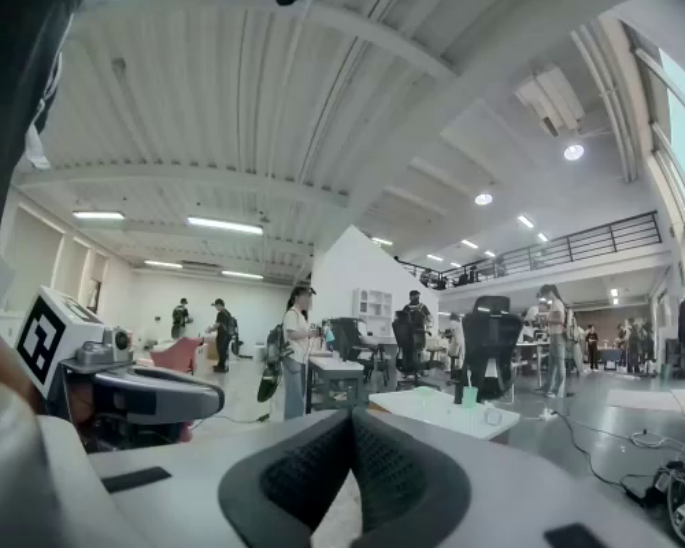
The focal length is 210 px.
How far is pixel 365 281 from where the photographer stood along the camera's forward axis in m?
5.271

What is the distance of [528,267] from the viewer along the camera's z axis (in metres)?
5.449

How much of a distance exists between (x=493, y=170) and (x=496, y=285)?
145.77 inches

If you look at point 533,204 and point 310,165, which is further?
point 533,204

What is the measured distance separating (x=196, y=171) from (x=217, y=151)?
1.402ft

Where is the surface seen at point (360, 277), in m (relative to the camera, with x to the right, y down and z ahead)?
(0.468, 0.081, 5.255)

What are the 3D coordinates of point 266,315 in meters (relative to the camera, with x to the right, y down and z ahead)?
(-2.389, 1.259, 6.203)

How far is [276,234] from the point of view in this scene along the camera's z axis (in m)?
4.243

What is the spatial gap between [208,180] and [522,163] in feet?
25.267

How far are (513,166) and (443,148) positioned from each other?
2.328 m

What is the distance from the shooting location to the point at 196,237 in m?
3.967

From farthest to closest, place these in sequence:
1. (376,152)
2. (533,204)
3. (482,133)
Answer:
(533,204)
(482,133)
(376,152)

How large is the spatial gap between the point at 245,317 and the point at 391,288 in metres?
4.419

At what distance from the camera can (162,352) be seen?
232.8cm

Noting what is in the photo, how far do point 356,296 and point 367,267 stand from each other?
0.860 m

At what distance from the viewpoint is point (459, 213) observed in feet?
24.868

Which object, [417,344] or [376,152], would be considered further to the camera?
[417,344]

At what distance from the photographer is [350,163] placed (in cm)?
233.6

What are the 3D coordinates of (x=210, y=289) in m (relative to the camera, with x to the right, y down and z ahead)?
(-4.026, 0.371, 5.767)

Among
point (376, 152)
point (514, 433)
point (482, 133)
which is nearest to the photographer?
point (514, 433)

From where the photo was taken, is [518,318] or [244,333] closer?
[518,318]

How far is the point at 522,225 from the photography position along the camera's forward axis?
6.113 metres

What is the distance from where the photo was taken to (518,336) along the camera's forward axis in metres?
1.367
